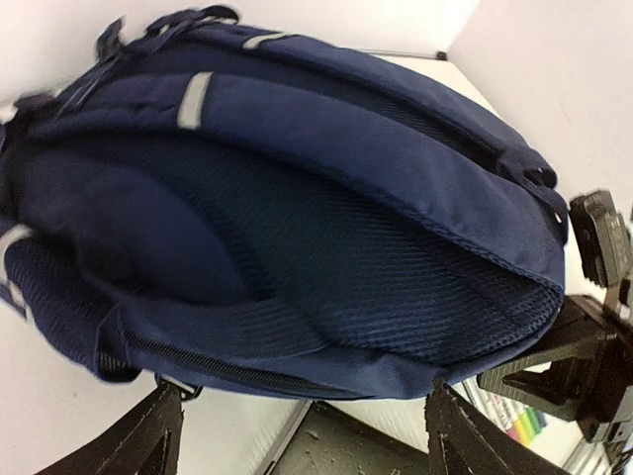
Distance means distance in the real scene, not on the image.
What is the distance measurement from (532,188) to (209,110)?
0.189m

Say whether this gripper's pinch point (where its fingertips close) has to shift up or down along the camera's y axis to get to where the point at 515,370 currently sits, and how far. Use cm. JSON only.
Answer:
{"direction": "down", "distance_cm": 2.9}

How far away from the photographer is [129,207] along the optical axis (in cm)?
14.7

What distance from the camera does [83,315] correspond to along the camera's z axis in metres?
0.125

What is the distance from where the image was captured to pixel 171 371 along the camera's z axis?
0.472 ft

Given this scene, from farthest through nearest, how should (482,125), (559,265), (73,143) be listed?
1. (482,125)
2. (73,143)
3. (559,265)

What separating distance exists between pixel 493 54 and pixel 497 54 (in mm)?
13

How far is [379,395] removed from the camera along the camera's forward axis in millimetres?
139

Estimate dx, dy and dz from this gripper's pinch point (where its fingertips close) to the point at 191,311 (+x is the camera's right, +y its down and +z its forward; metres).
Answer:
(-0.048, -0.019, 0.037)

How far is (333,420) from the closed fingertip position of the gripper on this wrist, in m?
0.182

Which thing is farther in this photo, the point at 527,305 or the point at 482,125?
the point at 482,125

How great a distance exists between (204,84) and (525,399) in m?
0.268

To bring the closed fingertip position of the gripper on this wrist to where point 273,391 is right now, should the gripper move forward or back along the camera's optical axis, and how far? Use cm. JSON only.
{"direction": "forward", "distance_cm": 5.6}

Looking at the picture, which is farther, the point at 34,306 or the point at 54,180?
the point at 54,180

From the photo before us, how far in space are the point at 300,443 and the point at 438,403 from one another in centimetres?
18.7

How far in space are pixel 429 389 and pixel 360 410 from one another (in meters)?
0.156

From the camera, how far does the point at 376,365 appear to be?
0.426 feet

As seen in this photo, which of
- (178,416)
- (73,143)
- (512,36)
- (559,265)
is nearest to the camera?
(178,416)

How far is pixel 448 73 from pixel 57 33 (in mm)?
704

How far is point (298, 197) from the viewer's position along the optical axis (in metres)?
0.151

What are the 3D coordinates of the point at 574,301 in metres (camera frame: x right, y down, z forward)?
(0.182, 0.048, 0.178)

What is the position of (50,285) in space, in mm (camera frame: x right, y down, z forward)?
(-124, 26, 128)

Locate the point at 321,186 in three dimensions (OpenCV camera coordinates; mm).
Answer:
(6, -20, 153)

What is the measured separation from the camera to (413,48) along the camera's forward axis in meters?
0.640

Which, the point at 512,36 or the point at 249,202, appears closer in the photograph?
the point at 249,202

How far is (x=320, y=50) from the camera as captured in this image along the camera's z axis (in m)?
0.226

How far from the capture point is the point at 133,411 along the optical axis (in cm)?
7.0
